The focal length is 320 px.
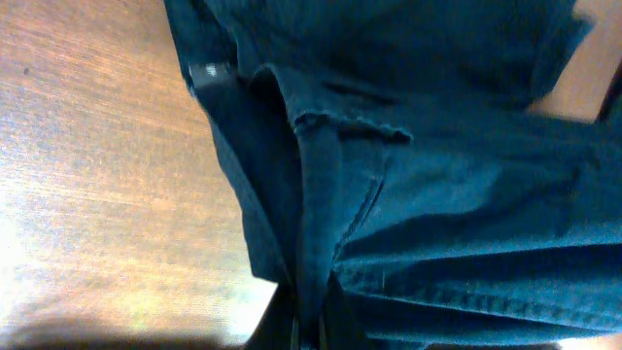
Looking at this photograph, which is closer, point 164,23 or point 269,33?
point 164,23

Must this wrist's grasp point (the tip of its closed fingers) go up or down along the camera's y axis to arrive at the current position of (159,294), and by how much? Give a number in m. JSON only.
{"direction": "down", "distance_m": 0.076}

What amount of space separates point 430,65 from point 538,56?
0.16 metres

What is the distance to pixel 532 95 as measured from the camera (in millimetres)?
400

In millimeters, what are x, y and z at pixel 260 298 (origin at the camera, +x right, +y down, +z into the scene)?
(-54, 129, 329)

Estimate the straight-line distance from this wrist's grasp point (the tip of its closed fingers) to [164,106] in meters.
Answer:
0.22

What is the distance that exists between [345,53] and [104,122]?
219 mm

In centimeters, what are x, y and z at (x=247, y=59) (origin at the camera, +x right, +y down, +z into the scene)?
(-5.3, -9.5, 25.8)

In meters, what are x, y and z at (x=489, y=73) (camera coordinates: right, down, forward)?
(0.209, -0.121, 0.369)

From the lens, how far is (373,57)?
317mm

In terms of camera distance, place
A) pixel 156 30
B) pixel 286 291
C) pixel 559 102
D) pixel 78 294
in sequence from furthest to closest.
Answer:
pixel 559 102 > pixel 78 294 > pixel 156 30 > pixel 286 291

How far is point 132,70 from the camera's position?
0.24 metres

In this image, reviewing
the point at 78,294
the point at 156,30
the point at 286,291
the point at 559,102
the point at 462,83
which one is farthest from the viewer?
the point at 559,102

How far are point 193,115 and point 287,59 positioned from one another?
0.310 ft

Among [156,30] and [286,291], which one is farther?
[156,30]

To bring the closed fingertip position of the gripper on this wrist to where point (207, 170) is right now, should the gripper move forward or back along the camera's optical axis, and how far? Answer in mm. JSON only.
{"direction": "forward", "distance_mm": 186}

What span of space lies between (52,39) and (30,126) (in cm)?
6.5

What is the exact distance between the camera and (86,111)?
239 mm

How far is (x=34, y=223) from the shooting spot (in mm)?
242

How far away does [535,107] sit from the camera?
0.42 metres

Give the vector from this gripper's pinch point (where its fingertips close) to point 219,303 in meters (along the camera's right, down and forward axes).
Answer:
(-0.092, 0.094, 0.218)

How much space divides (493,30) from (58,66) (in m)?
0.42

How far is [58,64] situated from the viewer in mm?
227

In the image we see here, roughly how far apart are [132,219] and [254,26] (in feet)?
0.64

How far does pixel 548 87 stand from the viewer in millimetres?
409

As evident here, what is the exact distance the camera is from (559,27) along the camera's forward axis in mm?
383
